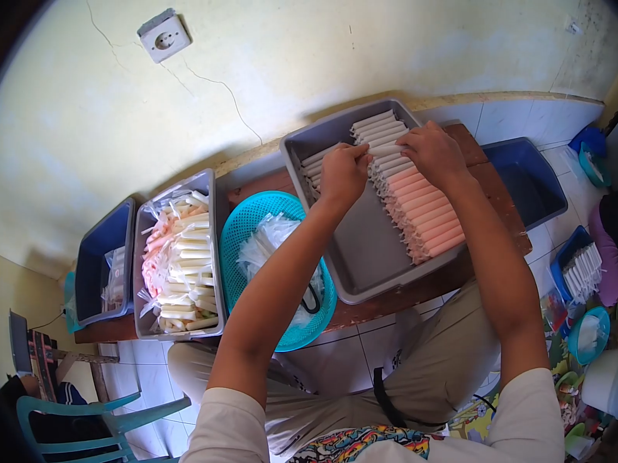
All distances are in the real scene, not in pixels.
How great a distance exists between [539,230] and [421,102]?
2.379 ft

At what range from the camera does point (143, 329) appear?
44.7cm

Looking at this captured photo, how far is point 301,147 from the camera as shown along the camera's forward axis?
537 millimetres

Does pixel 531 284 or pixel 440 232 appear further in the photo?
pixel 440 232

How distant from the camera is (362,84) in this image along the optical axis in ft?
1.637

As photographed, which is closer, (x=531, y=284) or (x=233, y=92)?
(x=531, y=284)

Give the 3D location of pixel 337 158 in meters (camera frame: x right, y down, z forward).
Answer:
(0.044, -0.117, 0.365)

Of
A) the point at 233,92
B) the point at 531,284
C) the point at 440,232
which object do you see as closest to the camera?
the point at 531,284

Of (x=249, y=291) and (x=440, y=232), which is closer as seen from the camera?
(x=249, y=291)

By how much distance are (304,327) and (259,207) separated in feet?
0.881

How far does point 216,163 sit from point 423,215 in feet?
1.854

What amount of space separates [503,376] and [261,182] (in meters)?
0.693

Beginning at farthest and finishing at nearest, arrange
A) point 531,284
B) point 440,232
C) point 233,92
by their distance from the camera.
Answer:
point 233,92 > point 440,232 > point 531,284

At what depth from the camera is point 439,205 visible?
387mm

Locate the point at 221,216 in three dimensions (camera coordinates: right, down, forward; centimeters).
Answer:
(-24.6, -4.3, 63.4)

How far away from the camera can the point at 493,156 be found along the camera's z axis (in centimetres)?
80.8

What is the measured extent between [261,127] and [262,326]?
490mm

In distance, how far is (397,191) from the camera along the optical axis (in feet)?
1.431

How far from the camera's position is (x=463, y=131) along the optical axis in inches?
21.39

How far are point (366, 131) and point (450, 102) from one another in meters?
0.322

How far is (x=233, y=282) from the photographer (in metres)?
0.475

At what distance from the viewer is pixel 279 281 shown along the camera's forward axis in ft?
0.980

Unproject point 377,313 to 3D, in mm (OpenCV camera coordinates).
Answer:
(140, 169, 454)
